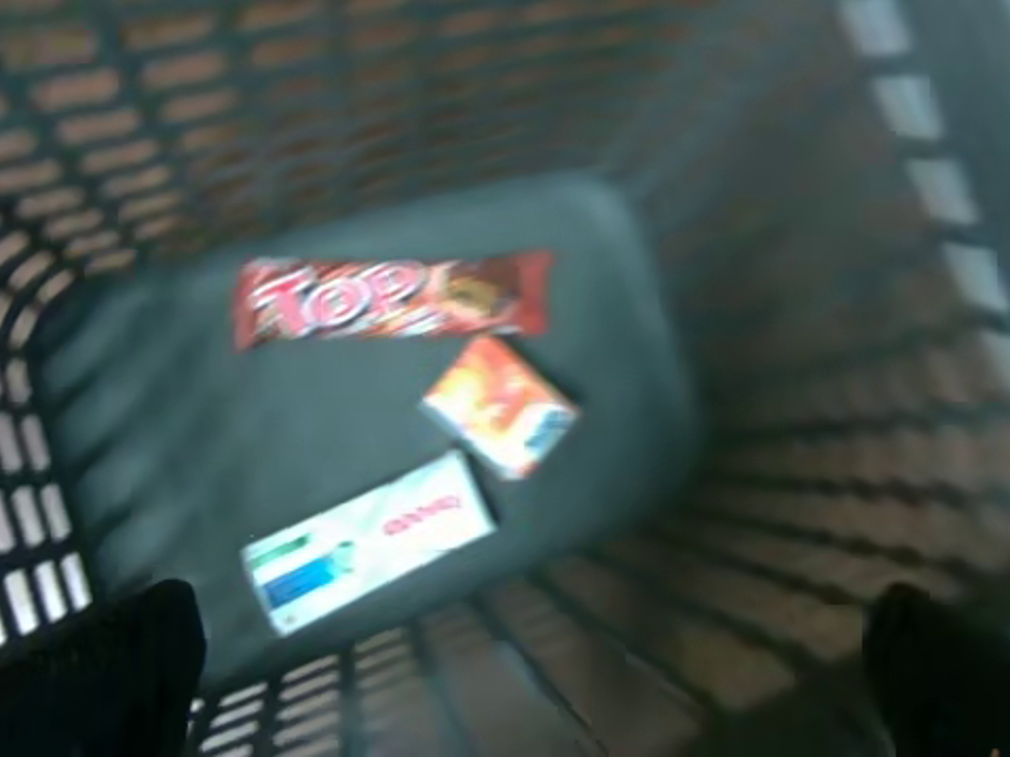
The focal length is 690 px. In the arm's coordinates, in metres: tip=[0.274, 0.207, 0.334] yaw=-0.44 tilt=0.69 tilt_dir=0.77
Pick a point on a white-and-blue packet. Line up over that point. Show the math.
White-and-blue packet: at (366, 548)
Where the gripper would land: (376, 530)
Gap right in the picture ≈ -0.004 m
Gap up in the picture ≈ -0.010 m
Picture right, in the arm's axes = (cos(yaw), sin(yaw)) = (cos(-0.44), sin(-0.44)) = (0.905, -0.426)
Picture up, in the arm's axes = (-sin(yaw), cos(yaw)) = (0.426, 0.905)
Move = gap right · picture right + gap up · picture up = -0.004 · (0.905, -0.426) + (-0.010) · (0.426, 0.905) = (-0.008, -0.007) m
New position = tip + move = (0.274, 0.207) + (-0.008, -0.007) = (0.266, 0.200) m
Distance to move = √((-0.008)² + (-0.007)²) = 0.011 m
Already lined up (within 0.02 m)? 0.011 < 0.02, so yes
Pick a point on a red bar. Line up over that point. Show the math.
Red bar: at (394, 299)
Where the gripper would land: (376, 530)
Gap right in the picture ≈ 0.005 m
Gap up in the picture ≈ 0.131 m
Picture right, in the arm's axes = (cos(yaw), sin(yaw)) = (cos(-0.44), sin(-0.44)) = (0.905, -0.426)
Picture up, in the arm's axes = (-sin(yaw), cos(yaw)) = (0.426, 0.905)
Move = gap right · picture right + gap up · picture up = 0.005 · (0.905, -0.426) + 0.131 · (0.426, 0.905) = (0.060, 0.116) m
New position = tip + move = (0.274, 0.207) + (0.060, 0.116) = (0.334, 0.323) m
Distance to move = √(0.060² + 0.116²) = 0.131 m
Already lined up (within 0.02 m)? 0.131 ≥ 0.02, so no
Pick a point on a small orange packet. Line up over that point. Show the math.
Small orange packet: at (497, 409)
Where the gripper would land: (376, 530)
Gap right in the picture ≈ 0.065 m
Gap up in the picture ≈ 0.068 m
Picture right, in the arm's axes = (cos(yaw), sin(yaw)) = (cos(-0.44), sin(-0.44)) = (0.905, -0.426)
Picture up, in the arm's axes = (-sin(yaw), cos(yaw)) = (0.426, 0.905)
Move = gap right · picture right + gap up · picture up = 0.065 · (0.905, -0.426) + 0.068 · (0.426, 0.905) = (0.088, 0.034) m
New position = tip + move = (0.274, 0.207) + (0.088, 0.034) = (0.362, 0.241) m
Distance to move = √(0.088² + 0.034²) = 0.094 m
Already lined up (within 0.02 m)? 0.094 ≥ 0.02, so no
